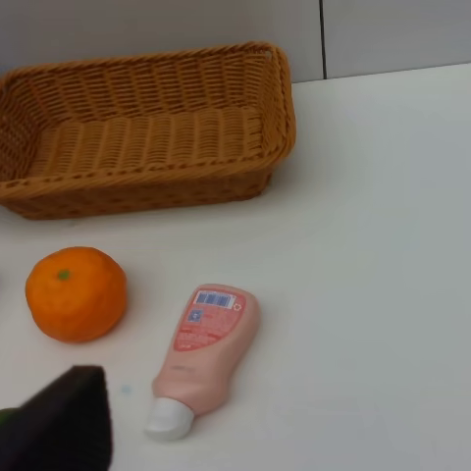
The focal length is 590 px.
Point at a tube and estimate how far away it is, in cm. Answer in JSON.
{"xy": [204, 355], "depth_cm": 38.2}
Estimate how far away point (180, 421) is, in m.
0.368
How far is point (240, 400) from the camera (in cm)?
38.2
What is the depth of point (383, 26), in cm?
57.7
